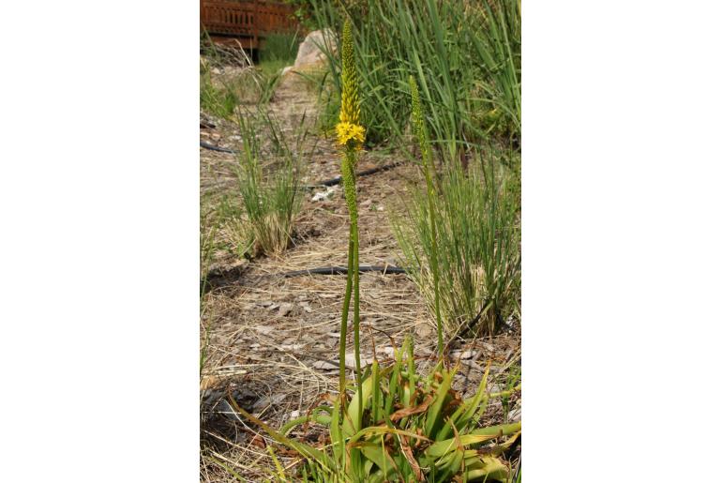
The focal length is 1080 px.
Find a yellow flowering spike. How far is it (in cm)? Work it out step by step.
Pixel: (349, 80)
Edge pixels: (346, 20), (351, 123)
Size in the image = √((351 - 346)² + (123 - 20)²) = 103 px
Actual size ≈ 23.0 cm
Distance = focal length · actual size / size in the image = 1080 · 23.0 / 103 = 241.2 cm
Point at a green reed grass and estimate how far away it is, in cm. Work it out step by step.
Pixel: (466, 246)
Edge pixels: (458, 165), (479, 332)
Size in the image = √((479 - 458)² + (332 - 165)²) = 168 px
Actual size ≈ 49.8 cm
Distance = focal length · actual size / size in the image = 1080 · 49.8 / 168 = 320.1 cm
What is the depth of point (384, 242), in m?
3.706
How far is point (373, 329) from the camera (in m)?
3.201
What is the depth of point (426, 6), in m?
3.879
